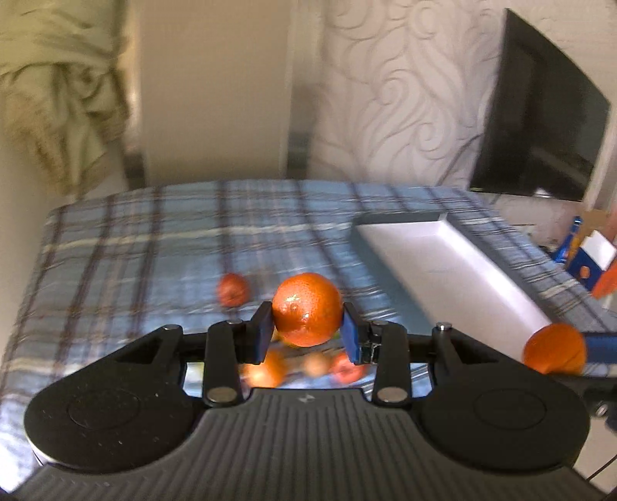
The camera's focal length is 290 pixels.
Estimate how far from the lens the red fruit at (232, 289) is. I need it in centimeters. 27.9 centimeters
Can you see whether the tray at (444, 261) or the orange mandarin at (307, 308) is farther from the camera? the tray
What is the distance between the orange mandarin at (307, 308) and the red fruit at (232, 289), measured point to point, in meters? 0.173 meters
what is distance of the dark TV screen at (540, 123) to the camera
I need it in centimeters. 60.4 centimeters
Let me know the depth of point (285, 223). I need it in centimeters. 42.9 centimeters
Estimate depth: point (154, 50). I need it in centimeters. 38.4 centimeters
